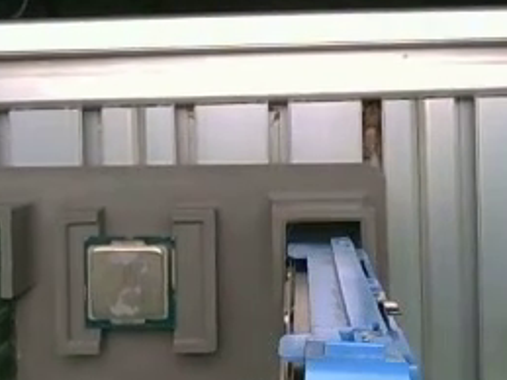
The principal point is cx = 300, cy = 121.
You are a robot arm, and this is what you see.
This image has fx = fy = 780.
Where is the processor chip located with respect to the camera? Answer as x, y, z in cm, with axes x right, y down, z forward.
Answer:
(-6.9, 6.6, 31.1)
